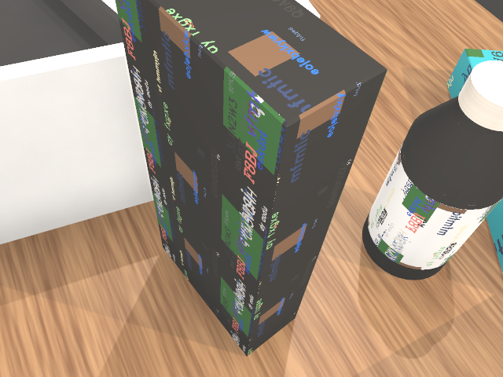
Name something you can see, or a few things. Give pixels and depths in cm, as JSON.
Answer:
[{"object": "bottle", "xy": [441, 181], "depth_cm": 22.3}]

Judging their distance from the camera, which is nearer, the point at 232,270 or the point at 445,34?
the point at 232,270

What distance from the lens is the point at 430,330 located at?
10.98 inches

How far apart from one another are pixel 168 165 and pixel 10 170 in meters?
0.102

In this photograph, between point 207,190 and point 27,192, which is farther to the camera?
point 27,192

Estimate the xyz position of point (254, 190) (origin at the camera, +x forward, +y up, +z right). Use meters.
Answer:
(0.145, -0.001, 0.001)

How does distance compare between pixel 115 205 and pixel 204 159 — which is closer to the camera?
pixel 204 159

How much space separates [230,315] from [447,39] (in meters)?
0.336

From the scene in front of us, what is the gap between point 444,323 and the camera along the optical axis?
28.2 cm

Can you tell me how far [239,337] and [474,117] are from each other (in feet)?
0.516

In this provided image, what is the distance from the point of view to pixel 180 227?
0.785 ft

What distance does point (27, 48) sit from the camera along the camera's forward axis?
389 millimetres

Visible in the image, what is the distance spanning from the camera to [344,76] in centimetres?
12.3

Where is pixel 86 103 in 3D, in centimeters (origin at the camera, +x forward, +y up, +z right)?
(23.5, 4.2, -8.0)

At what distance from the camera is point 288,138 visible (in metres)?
0.117

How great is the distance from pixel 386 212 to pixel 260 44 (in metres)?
0.167

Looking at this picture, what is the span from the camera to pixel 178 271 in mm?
291

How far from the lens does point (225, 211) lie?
17.5 cm
